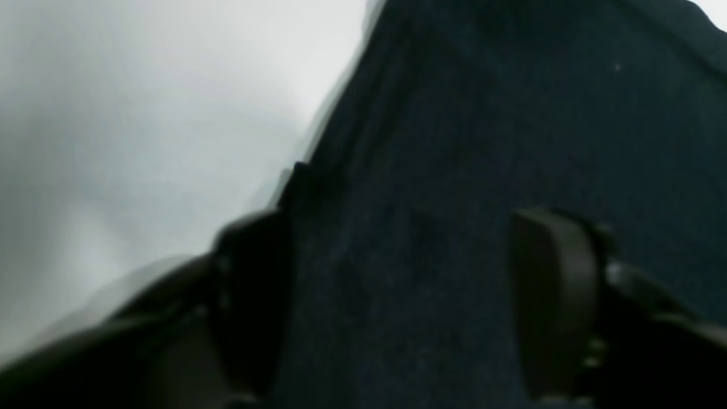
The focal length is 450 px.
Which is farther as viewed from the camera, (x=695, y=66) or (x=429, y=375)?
(x=695, y=66)

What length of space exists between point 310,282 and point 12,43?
5.16 inches

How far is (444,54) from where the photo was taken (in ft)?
0.717

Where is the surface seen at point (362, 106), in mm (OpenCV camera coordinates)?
(0, -42, 201)

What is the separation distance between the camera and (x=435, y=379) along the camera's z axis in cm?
18.2

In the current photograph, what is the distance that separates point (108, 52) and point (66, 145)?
1.51 inches

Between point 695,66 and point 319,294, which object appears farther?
point 695,66

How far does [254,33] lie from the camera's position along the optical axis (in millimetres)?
195

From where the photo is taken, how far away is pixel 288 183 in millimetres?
184

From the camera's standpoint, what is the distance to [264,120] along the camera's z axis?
188 millimetres

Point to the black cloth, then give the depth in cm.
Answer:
[572,124], 23.3 cm

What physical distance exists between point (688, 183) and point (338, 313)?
224 mm

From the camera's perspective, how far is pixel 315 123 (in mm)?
193

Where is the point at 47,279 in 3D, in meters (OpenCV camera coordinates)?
(-0.102, 0.025, 0.154)

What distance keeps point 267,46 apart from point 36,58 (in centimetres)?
7.9

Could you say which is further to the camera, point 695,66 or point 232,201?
point 695,66

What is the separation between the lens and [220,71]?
18.7cm

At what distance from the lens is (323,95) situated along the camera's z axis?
197 millimetres
